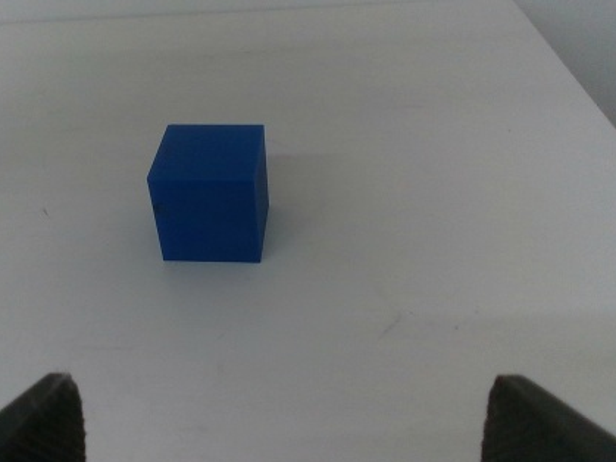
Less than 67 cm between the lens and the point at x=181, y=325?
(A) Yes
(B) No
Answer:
A
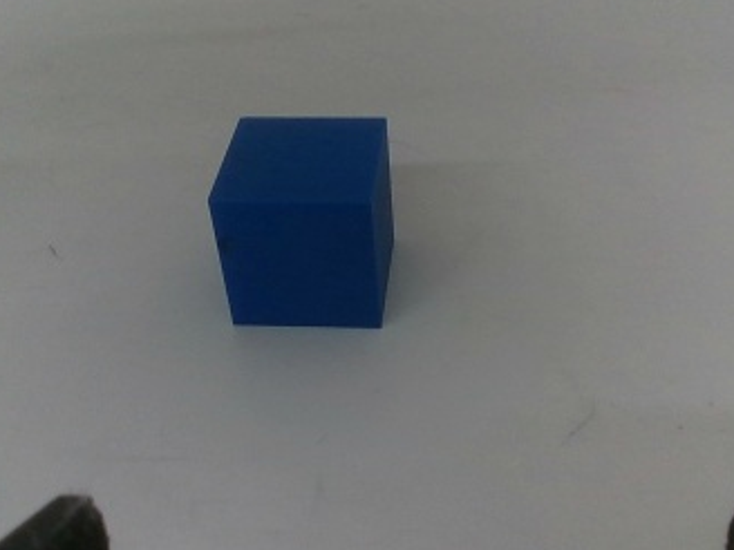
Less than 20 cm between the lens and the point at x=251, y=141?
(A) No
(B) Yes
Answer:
A
